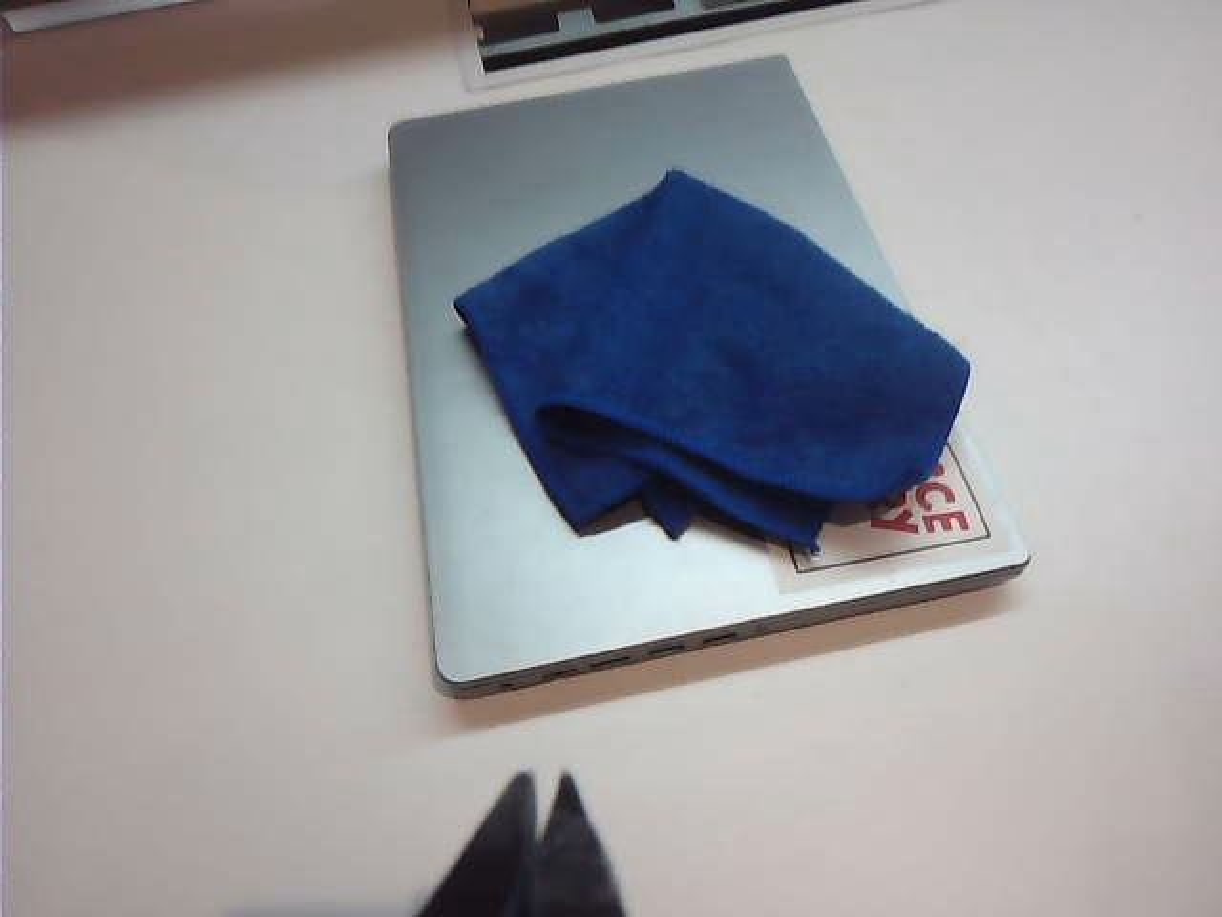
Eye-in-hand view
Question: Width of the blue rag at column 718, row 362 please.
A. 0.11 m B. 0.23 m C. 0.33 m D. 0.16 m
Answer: D

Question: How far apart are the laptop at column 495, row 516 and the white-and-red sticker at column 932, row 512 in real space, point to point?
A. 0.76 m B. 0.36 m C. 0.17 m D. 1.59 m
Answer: C

